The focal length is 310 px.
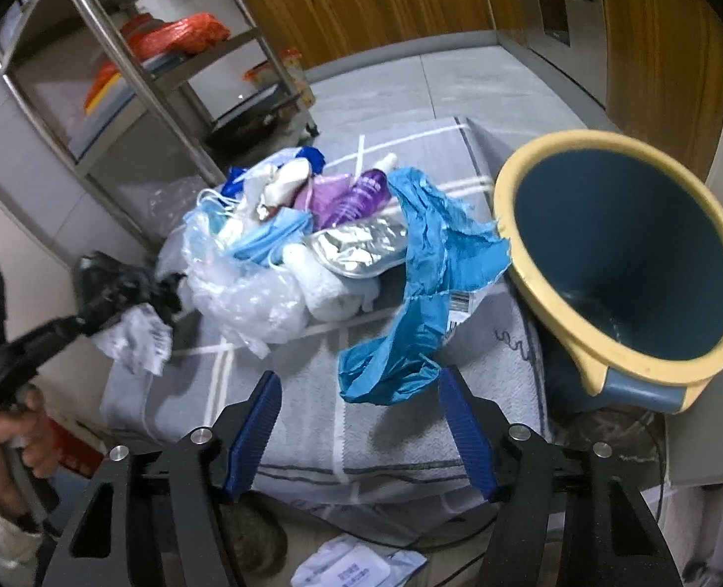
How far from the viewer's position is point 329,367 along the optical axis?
0.222m

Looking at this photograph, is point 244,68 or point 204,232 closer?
point 204,232

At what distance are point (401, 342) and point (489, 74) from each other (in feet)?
4.082

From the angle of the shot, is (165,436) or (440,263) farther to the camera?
(165,436)

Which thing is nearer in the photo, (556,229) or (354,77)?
(556,229)

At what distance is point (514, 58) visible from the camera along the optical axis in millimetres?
933

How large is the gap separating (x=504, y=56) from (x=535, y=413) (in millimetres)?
1530

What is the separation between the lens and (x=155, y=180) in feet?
2.275

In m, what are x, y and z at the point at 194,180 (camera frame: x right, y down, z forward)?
(-0.466, -0.316, 0.716)

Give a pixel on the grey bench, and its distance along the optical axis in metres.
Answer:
(386,437), 0.180 metres

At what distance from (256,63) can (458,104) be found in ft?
3.326

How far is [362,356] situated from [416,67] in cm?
147.0

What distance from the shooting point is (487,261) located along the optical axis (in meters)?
0.175

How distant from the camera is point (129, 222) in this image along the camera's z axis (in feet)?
1.983

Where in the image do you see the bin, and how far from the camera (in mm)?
(549, 169), 236 mm

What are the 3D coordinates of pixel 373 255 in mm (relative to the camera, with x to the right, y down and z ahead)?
(8, -28, 219)

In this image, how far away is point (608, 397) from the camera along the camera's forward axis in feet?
0.404

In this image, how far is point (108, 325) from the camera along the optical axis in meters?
0.204

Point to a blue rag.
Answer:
(431, 288)

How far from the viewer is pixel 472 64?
0.982 meters
